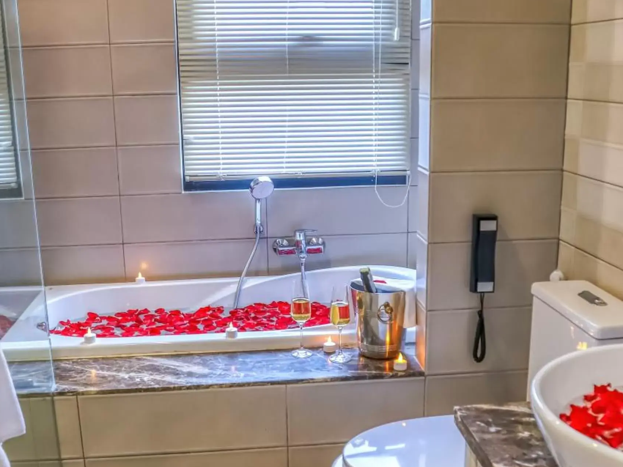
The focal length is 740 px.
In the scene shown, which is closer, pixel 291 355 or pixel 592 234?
pixel 592 234

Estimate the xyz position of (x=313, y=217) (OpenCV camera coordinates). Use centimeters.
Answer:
(1, -7, 324)

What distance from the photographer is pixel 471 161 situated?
2.22 m

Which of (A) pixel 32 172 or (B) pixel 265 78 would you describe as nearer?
(A) pixel 32 172

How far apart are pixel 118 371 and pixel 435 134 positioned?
1.23 metres

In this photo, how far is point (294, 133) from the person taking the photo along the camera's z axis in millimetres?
3215

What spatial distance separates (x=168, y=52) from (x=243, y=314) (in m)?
1.10

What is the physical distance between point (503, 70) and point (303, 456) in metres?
1.32

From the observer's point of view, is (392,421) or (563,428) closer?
(563,428)

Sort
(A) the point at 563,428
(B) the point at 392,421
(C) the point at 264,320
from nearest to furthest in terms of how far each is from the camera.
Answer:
(A) the point at 563,428
(B) the point at 392,421
(C) the point at 264,320

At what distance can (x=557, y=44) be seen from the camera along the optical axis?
85.8 inches

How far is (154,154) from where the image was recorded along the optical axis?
3078 millimetres

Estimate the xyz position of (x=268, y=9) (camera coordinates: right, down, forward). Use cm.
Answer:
(-18, -93, 311)

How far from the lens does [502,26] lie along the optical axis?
2.15 metres

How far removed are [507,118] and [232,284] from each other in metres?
1.43

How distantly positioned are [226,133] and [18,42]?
3.68 feet

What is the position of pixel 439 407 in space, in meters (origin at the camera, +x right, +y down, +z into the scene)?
(0.41, 0.56, 2.37)

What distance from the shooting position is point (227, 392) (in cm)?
224

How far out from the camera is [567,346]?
1.82 metres

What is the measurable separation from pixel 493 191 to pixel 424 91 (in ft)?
1.20

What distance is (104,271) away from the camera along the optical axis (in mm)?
3159

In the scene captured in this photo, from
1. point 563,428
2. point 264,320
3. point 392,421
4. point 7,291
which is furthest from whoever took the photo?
point 264,320

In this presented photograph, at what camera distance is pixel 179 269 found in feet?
10.5
